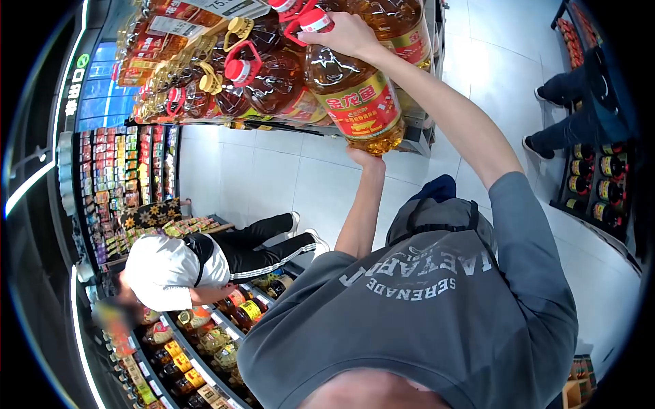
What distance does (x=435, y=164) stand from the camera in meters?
1.210

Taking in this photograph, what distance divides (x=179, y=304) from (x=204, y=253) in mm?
329

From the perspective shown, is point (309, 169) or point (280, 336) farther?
point (309, 169)

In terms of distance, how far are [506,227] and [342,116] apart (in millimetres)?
337

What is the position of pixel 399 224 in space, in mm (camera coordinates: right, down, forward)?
(188, 37, 536)

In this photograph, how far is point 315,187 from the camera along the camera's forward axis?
5.567ft

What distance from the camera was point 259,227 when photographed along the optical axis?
1.521 m

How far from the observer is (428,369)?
0.119m

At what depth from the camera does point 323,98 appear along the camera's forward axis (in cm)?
34.4

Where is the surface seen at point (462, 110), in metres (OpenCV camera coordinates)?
(0.157, -0.118, 0.190)

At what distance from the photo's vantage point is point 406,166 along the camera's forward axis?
54.34 inches

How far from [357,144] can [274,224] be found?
1281 mm

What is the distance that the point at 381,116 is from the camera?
1.209 ft

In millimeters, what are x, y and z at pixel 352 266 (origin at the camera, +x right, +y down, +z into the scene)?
(43, 101, 365)

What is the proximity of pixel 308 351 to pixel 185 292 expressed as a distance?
898mm

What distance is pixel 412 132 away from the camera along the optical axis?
49.8 centimetres

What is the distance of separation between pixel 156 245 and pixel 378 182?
1066mm

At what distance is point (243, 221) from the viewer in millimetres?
2456

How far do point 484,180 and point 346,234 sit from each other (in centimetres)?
29.0
